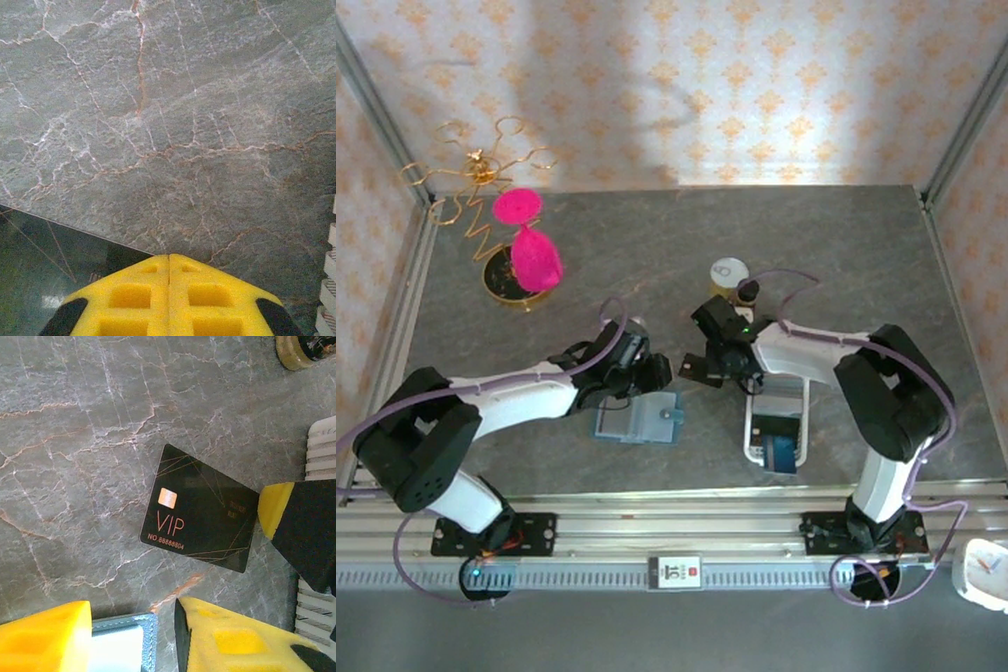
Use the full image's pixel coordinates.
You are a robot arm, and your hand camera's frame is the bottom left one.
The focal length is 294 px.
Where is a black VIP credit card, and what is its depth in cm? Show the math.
Pixel: (202, 509)
Endpoints: (190, 556), (216, 470)
Apparent span = √((216 - 190)² + (556 - 470)²) = 90 px
True span ≈ 5.3 cm
Depth = focal length · true span / apparent span = 294 · 5.3 / 90 = 17.3 cm
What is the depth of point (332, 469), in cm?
20.0
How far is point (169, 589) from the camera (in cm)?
15.7
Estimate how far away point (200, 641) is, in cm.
6.5
